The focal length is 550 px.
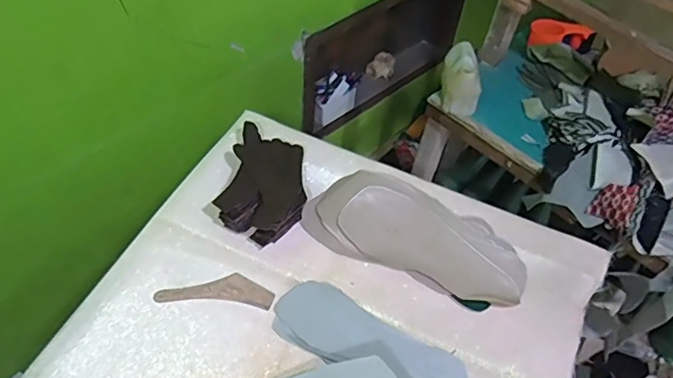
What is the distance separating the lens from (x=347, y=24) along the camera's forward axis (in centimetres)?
142.5

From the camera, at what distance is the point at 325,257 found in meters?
0.768

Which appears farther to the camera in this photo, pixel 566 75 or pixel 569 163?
pixel 566 75

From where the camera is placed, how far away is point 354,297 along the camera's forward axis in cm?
73.6

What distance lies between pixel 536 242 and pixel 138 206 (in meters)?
0.820

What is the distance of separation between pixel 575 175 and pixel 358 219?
455 millimetres

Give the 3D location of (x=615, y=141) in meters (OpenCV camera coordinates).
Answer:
(0.517, -0.089, 1.017)

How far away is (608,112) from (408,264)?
577 mm

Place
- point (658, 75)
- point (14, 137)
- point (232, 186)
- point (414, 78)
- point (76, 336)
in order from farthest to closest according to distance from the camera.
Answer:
point (414, 78), point (658, 75), point (14, 137), point (232, 186), point (76, 336)

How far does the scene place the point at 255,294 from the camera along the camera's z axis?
72.9 centimetres

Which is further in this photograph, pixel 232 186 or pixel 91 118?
pixel 91 118

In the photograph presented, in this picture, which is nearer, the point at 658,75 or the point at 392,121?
the point at 658,75

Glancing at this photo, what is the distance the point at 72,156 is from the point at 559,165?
2.981 feet

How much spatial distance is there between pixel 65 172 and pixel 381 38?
0.992 meters

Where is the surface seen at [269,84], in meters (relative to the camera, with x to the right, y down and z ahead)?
(-0.149, -0.235, 1.232)

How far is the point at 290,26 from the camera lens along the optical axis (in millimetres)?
1187

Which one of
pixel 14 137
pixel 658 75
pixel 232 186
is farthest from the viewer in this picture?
pixel 658 75

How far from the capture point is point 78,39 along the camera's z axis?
91.3 centimetres

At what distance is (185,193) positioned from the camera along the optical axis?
0.819m

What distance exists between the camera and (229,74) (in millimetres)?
1140

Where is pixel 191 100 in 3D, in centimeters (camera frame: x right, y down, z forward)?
(-29.1, -17.7, 110.0)

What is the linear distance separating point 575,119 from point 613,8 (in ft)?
0.771

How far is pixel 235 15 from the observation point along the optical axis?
1075 millimetres
